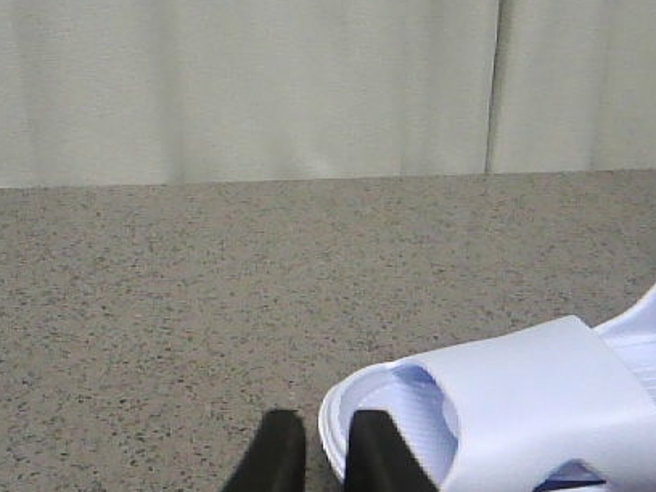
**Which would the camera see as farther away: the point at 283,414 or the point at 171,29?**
the point at 171,29

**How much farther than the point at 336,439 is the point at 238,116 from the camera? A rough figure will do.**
approximately 0.30m

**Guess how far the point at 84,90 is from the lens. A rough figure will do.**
approximately 0.57m

